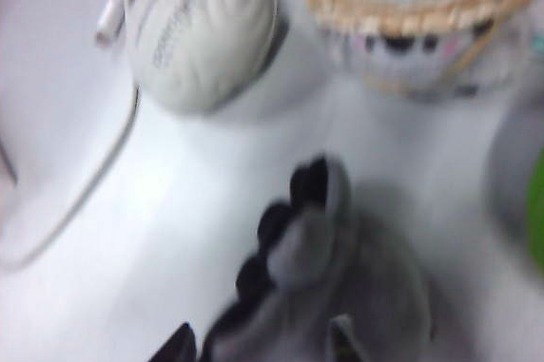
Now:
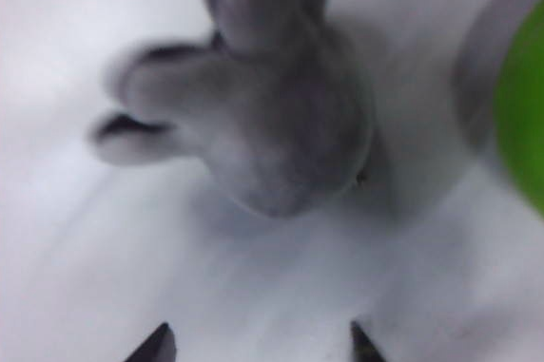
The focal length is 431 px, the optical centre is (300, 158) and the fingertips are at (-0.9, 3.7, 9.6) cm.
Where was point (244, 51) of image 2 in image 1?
[299, 288]
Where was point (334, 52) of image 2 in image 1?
[373, 247]
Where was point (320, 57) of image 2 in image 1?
[362, 259]
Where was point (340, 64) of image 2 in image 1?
[380, 256]
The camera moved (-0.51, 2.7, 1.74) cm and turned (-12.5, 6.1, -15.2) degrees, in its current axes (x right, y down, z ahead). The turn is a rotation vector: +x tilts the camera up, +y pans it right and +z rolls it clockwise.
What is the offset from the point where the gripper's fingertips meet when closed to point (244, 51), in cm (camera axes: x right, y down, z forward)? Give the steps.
Same point in image 1: (299, 288)
Lens distortion: small
Without the rotation = (299, 288) rotated by (12.5, -6.1, 15.2) degrees = (233, 181)
Parallax in y = 181 − 51 = 130 px
Pixels from centre = 181 − 158 = 23 px
Depth = (focal length × move down − pixels from centre × move ahead) / parallax = (431 × 2.7 − 23 × 1.74) / 130 = (1163.7 − 40.02) / 130 = 1123.68 / 130 = 8.6 cm
Right of the camera = (x − centre x) × depth / focal length = (244 − 300) × 8.6 / 431 = -1.1 cm
Down from the camera = (y − centre y) × depth / focal length = (51 − 158) × 8.6 / 431 = -2.1 cm
Offset = (right, down, depth) − fingertips = (-1.1, -2.1, 8.6) − (-0.9, 3.7, 9.6) = (-0.2, -5.8, -1.0) cm
Between the fingers? no
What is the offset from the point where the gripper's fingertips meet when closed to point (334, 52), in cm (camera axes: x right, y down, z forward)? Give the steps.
Same point in image 1: (373, 247)
Lens distortion: small
Without the rotation = (373, 247) rotated by (12.5, -6.1, 15.2) degrees = (313, 162)
Parallax in y = 162 − 52 = 110 px
Pixels from centre = 162 − 158 = 4 px
Depth = (focal length × move down − pixels from centre × move ahead) / parallax = (431 × 2.7 − 4 × 1.74) / 110 = (1163.7 − 6.96) / 110 = 1156.74 / 110 = 10.5 cm
Right of the camera = (x − centre x) × depth / focal length = (334 − 300) × 10.5 / 431 = 0.8 cm
Down from the camera = (y − centre y) × depth / focal length = (52 − 158) × 10.5 / 431 = -2.6 cm
Offset = (right, down, depth) − fingertips = (0.8, -2.6, 10.5) − (-0.9, 3.7, 9.6) = (1.7, -6.3, 0.9) cm
Between the fingers? no
